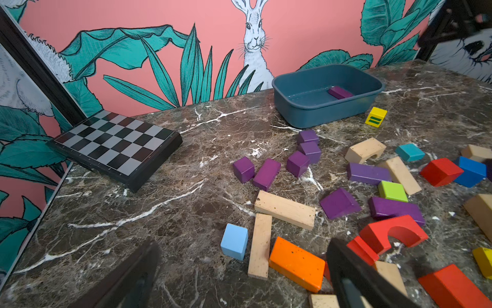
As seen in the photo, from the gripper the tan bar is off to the right.
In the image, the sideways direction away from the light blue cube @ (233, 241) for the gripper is right.
